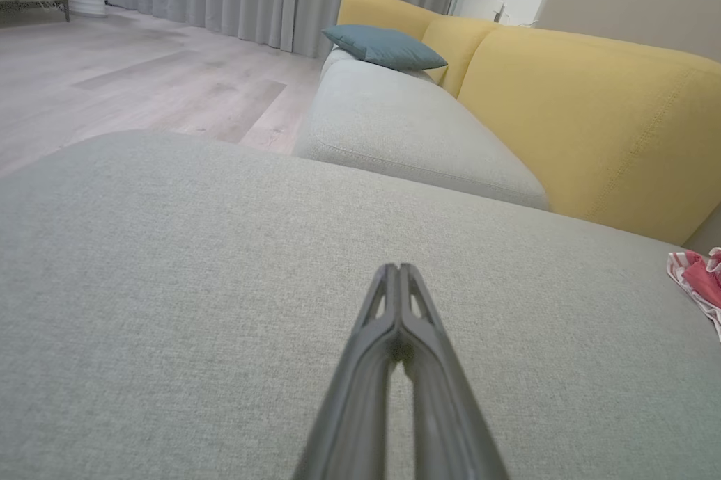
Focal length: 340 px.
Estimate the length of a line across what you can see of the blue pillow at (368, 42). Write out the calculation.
Physical size ≈ 65.0 cm
Edge pixels: (325, 30), (446, 64)
Apparent size = sqrt((446 - 325)^2 + (64 - 30)^2) = 126 px
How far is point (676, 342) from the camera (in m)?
0.321
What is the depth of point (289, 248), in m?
0.281
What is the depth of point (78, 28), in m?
2.028
